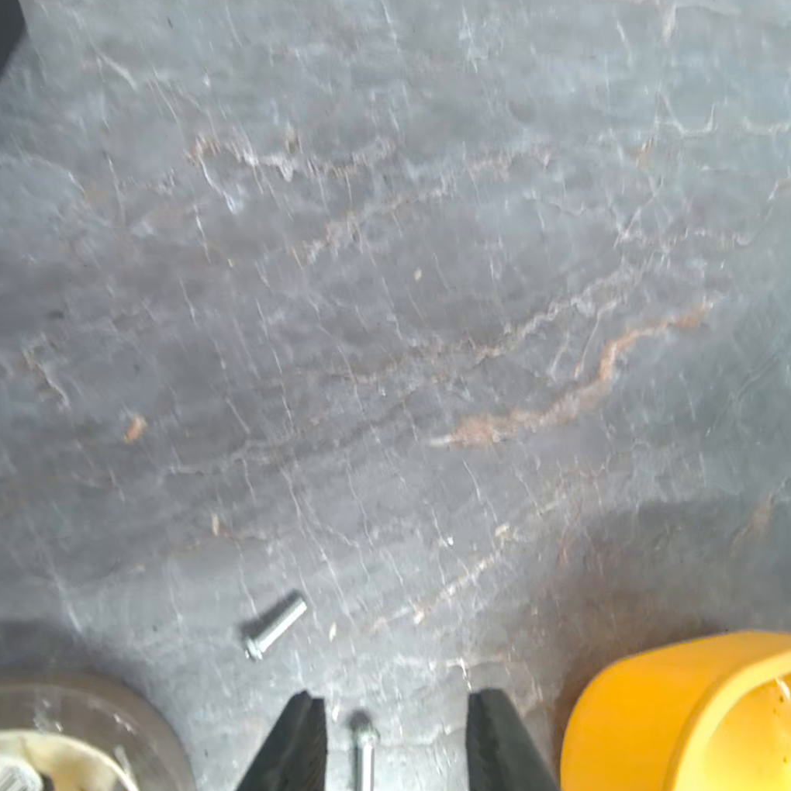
How far is it, along the gripper's heading, from the fingertips to the thin grey screw seen at (296, 608)? [inches] 2.8 inches.
What lateral offset do the fingertips have to make up to be aligned with the thin grey screw seen at (296, 608)? [inches] 1.2 inches left.
